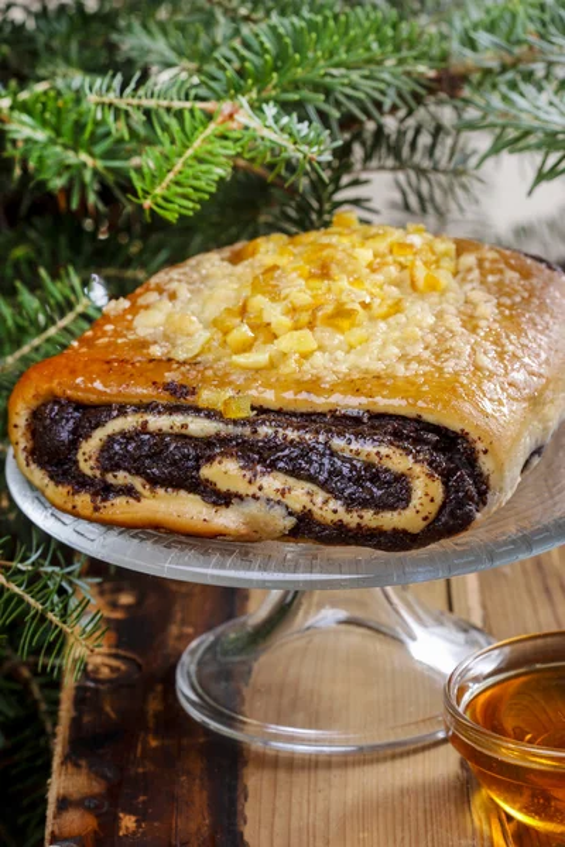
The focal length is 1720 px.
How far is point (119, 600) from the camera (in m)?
0.645
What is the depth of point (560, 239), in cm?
74.3
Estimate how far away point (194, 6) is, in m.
0.658
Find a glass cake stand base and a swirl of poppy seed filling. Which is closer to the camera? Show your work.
Glass cake stand base: at (326, 672), depth ~ 59.5 cm
Swirl of poppy seed filling: at (264, 459), depth ~ 51.8 cm
Comparison: 51.8 < 59.5
Closer: swirl of poppy seed filling
